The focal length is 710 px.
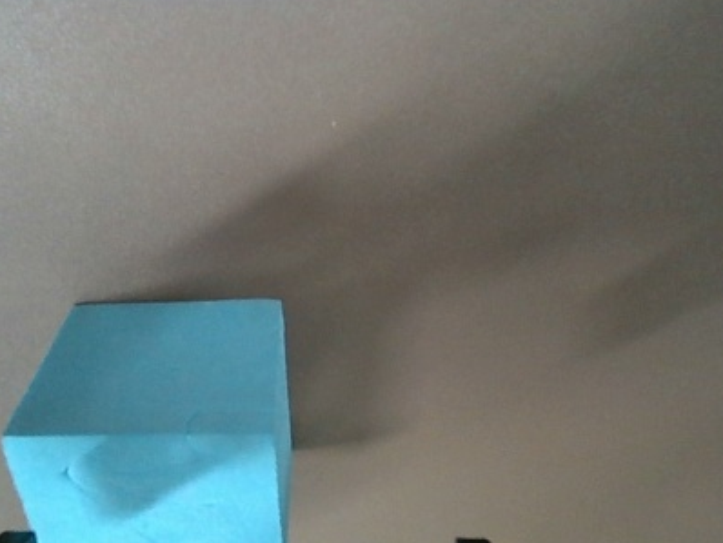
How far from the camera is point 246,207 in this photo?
0.18 metres

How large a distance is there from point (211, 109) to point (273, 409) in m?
0.07

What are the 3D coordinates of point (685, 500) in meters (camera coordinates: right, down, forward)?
(0.110, 0.078, 0.246)

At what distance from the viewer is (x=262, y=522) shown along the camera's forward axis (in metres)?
0.16

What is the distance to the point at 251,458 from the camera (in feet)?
0.49

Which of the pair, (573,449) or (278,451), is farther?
(573,449)

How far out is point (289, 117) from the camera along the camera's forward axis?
176 millimetres

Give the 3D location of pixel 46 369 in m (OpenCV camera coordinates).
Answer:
(-0.078, 0.024, 0.165)

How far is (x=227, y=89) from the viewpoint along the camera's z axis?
171 millimetres

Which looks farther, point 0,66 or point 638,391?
point 638,391

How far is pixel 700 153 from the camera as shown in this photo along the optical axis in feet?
0.62

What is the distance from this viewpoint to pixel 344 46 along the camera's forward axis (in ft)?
0.56

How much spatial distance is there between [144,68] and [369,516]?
162mm

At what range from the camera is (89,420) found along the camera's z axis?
149 millimetres

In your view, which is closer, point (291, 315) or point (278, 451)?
point (278, 451)

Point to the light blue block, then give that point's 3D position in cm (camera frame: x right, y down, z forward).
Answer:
(157, 445), at (-4.4, 3.8, 14.8)

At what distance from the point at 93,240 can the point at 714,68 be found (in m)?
0.16

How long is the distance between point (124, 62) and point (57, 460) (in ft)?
0.31
